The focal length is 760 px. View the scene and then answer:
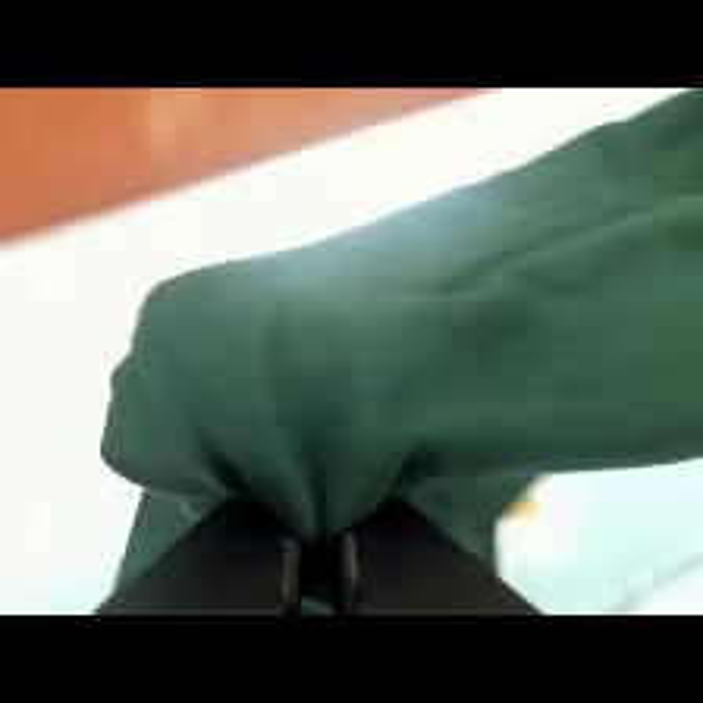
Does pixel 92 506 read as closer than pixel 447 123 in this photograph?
Yes

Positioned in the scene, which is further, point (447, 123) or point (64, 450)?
point (447, 123)

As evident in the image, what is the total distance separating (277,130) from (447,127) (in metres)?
0.229

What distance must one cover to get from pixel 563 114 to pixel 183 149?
510 millimetres

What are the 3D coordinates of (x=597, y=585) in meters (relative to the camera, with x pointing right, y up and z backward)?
(0.244, -0.201, -0.681)

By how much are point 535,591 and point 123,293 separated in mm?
504

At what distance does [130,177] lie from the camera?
0.852 meters

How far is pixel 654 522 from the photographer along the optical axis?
718 mm

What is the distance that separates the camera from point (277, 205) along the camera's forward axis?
88.2 cm

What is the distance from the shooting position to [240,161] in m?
0.895

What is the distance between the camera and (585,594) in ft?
2.218

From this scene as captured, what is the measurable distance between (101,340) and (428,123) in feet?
1.659

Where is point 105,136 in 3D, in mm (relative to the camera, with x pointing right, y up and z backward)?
(-239, 245, -810)

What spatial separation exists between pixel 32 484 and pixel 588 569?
50.9 centimetres

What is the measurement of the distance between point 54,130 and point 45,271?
0.147 m

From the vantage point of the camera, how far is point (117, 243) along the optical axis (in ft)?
2.727

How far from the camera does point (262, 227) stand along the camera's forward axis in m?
0.863

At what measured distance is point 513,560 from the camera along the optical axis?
686mm

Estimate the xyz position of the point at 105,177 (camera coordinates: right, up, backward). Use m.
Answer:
(-0.247, 0.207, -0.838)

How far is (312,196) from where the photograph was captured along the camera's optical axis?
89.4cm
